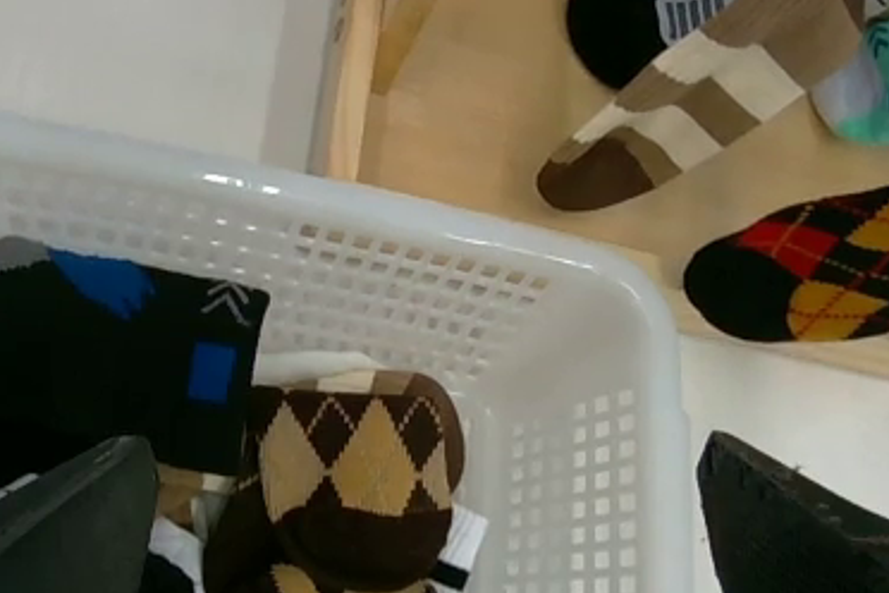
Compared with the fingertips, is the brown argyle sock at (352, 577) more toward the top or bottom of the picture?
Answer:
bottom
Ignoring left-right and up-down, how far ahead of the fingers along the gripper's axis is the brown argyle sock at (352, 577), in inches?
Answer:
around 3.3 inches
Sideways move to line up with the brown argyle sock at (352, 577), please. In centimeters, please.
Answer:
2.5 centimeters to the left
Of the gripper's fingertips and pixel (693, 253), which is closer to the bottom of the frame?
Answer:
the gripper's fingertips
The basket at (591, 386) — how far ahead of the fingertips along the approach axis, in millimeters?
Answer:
around 150 millimeters
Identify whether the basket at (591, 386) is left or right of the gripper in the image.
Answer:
right
